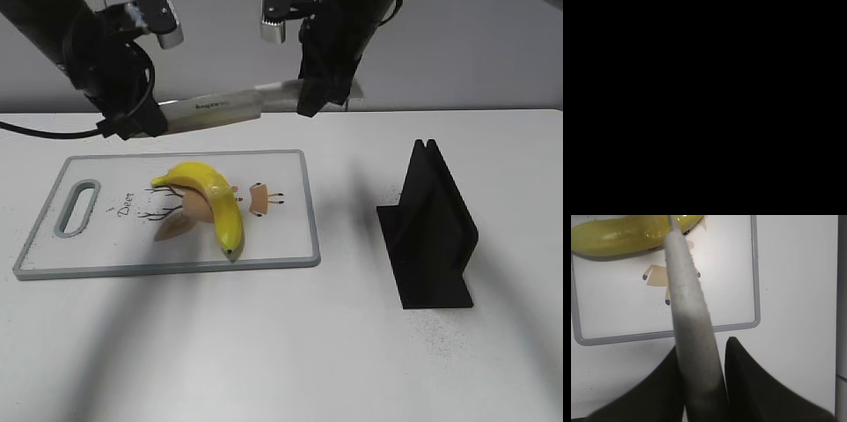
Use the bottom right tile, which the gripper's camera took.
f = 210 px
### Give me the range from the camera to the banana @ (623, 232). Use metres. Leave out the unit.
0.212

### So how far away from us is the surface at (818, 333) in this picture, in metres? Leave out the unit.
0.300

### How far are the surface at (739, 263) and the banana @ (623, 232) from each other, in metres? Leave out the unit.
0.137

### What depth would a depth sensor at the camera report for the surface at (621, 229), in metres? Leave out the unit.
0.211

